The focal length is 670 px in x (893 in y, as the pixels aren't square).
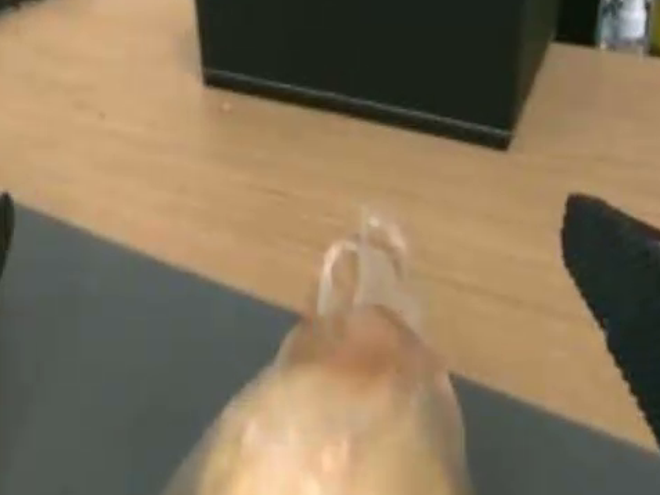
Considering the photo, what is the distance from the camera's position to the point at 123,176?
382mm

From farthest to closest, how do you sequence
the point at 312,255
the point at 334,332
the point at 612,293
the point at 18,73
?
the point at 18,73, the point at 312,255, the point at 334,332, the point at 612,293

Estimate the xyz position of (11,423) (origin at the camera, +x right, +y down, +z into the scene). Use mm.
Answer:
(-130, 54, 261)

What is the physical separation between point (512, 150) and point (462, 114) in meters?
0.03

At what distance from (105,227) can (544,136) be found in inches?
9.56

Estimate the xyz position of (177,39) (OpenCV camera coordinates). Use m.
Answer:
(-0.117, -0.120, 0.502)

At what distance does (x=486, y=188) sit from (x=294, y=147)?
0.356ft

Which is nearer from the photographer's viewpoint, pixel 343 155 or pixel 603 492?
pixel 603 492

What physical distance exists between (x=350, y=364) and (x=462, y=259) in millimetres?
139

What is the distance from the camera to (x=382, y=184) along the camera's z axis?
36.6 cm

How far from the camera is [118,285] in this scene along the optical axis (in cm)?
31.6

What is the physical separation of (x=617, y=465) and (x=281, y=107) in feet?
0.82

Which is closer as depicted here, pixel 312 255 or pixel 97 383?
pixel 97 383

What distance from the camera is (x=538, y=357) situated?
0.937 ft

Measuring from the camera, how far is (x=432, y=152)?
383mm

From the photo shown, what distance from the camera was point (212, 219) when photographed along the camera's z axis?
351mm

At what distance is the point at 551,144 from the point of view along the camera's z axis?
0.38 m

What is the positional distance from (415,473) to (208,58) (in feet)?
1.00

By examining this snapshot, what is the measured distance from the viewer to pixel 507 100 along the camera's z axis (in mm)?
368

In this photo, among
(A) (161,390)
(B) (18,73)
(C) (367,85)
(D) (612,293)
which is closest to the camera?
(D) (612,293)

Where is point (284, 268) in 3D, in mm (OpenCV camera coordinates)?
(-23, 7, 325)

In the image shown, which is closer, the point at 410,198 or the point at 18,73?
the point at 410,198

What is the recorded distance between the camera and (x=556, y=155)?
14.82 inches
